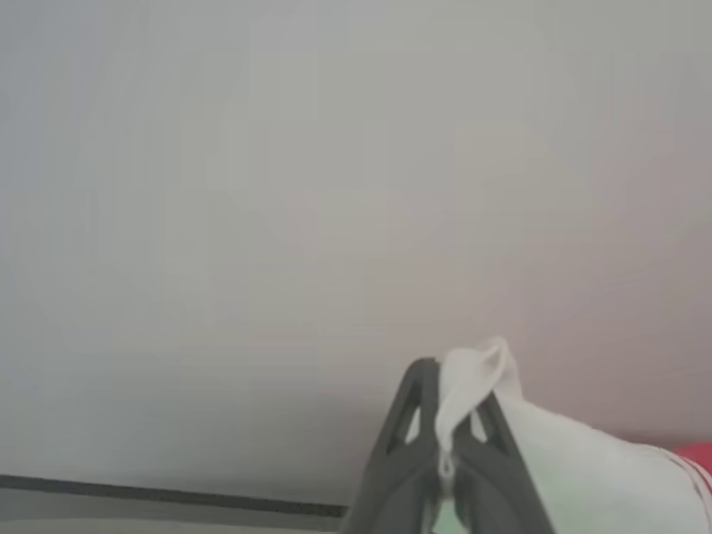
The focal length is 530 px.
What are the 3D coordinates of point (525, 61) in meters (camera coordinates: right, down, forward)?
(0.088, -0.108, 0.264)

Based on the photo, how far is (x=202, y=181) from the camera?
1.061 feet

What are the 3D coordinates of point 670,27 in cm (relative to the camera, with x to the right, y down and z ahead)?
(16.1, -12.5, 24.6)

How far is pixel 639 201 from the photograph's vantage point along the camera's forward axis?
0.909 feet

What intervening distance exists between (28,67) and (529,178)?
0.275m

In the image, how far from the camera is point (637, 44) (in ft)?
0.827

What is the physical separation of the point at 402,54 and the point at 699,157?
0.565 feet

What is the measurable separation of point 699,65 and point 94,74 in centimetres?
32.0

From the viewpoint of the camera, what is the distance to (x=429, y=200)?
0.988 ft

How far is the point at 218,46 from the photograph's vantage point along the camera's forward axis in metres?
0.288

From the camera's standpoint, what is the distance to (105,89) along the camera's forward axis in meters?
0.307

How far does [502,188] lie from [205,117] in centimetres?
16.8

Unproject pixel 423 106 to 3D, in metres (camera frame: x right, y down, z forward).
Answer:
(0.036, -0.086, 0.280)

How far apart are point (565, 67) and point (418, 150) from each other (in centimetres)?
8.9

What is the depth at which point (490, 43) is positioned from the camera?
0.264 metres

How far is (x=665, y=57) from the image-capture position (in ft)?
0.825

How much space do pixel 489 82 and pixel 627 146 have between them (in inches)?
3.30

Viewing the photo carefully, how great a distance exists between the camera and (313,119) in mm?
294
